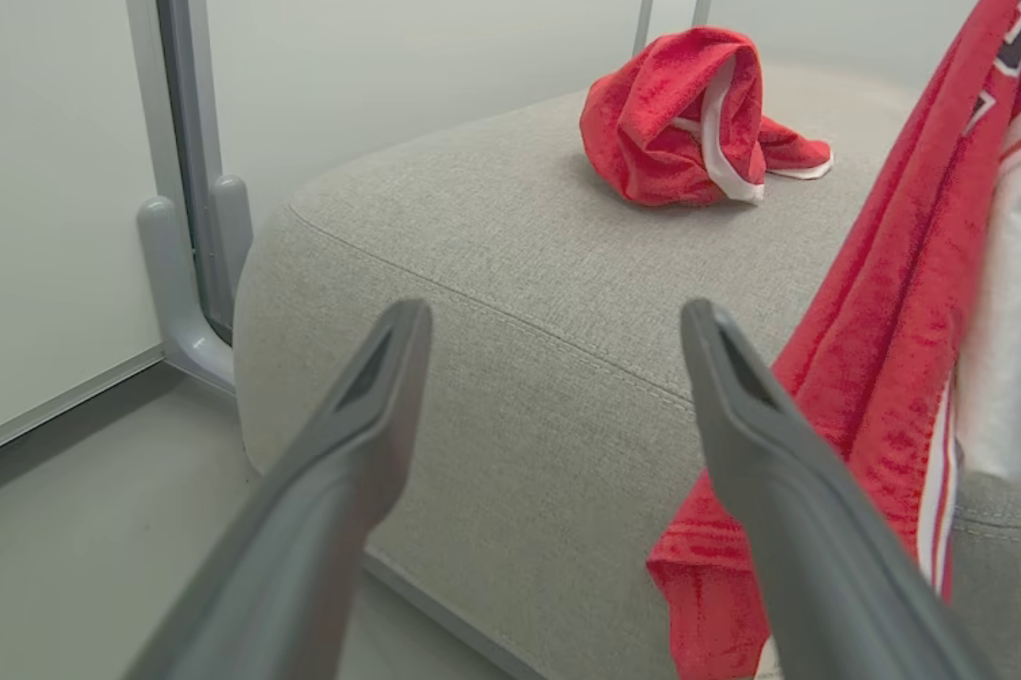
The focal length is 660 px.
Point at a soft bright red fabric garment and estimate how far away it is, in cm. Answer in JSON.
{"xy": [641, 121], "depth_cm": 39.2}
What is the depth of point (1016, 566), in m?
0.27
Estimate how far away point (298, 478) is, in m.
0.07
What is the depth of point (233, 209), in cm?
71.6
